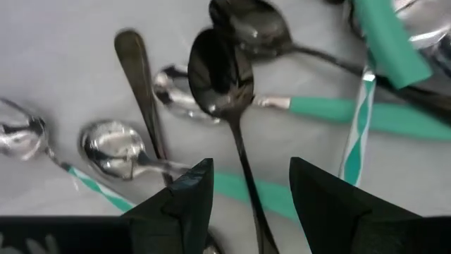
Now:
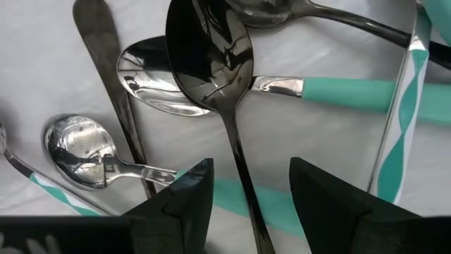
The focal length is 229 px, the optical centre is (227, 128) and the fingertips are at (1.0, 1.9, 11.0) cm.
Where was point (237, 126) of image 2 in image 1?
[241, 132]
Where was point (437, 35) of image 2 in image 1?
[381, 70]
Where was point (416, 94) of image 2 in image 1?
[367, 110]
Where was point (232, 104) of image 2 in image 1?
[238, 115]
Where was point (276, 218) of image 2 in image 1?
[273, 203]
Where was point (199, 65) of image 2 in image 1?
[213, 85]
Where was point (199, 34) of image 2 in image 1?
[215, 63]
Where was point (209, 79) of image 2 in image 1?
[221, 95]
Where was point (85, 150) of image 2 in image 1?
[114, 149]
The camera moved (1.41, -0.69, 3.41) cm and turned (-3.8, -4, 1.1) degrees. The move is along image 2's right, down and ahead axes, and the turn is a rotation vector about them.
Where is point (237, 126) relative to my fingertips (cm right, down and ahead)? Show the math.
In image 1: (241, 132)
Lens distortion: small
Without the rotation = (241, 132) rotated by (3.8, 4, -1.1) degrees = (257, 116)
Parallax in x = 257 - 237 = 20 px
Pixels from centre = 257 - 227 = 30 px
Depth = (focal length × move right - pixels from centre × move ahead) / parallax = (229 × 1.41 - 30 × 3.41) / 20 = (322.89 - 102.3) / 20 = 220.59 / 20 = 11.0 cm
Right of the camera = (x - centre x) × depth / focal length = (237 - 227) × 11.0 / 229 = 0.5 cm
Down from the camera = (y - centre y) × depth / focal length = (126 - 128) × 11.0 / 229 = -0.1 cm
From the fingertips = (right, down, depth) - fingertips = (0.5, -0.1, 11.0) - (1.0, 1.9, 11.0) = (-0.5, -2.0, 0.0) cm
Between the fingers? no
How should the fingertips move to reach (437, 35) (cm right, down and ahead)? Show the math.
In image 1: (381, 70)
Lens distortion: small
Without the rotation = (381, 70) rotated by (3.8, 4, -1.1) degrees = (408, 47)
Parallax in x = 408 - 437 = -29 px
Pixels from centre = 408 - 227 = 181 px
Depth = (focal length × move right - pixels from centre × move ahead) / parallax = (229 × 1.41 - 181 × 3.41) / (-29) = (322.89 - 617.21) / (-29) = -294.32 / (-29) = 10.1 cm
Right of the camera = (x - centre x) × depth / focal length = (437 - 227) × 10.1 / 229 = 9.3 cm
Down from the camera = (y - centre y) × depth / focal length = (35 - 128) × 10.1 / 229 = -4.1 cm
From the fingertips = (right, down, depth) - fingertips = (9.3, -4.1, 10.1) - (1.0, 1.9, 11.0) = (8.3, -6.0, -0.9) cm
Between the fingers? no
